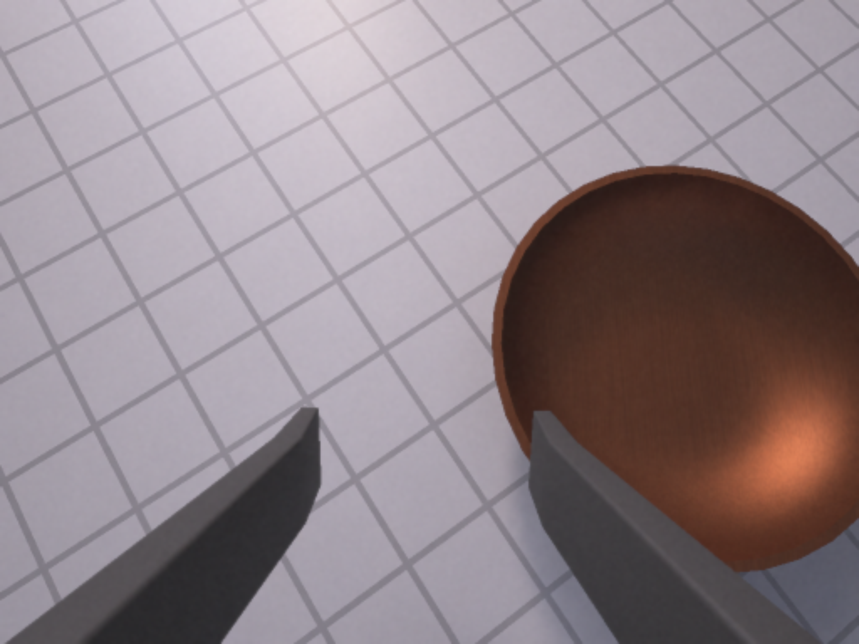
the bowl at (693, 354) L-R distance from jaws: Right 9.7 cm.
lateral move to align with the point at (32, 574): Left 12.7 cm.
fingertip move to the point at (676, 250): Right 9.4 cm, up 4.4 cm, forward 7.2 cm.
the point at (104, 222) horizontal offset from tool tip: Left 12.4 cm.
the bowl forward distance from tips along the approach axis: 5.8 cm.
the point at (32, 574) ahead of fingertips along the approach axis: 2.1 cm.
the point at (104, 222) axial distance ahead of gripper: 8.0 cm.
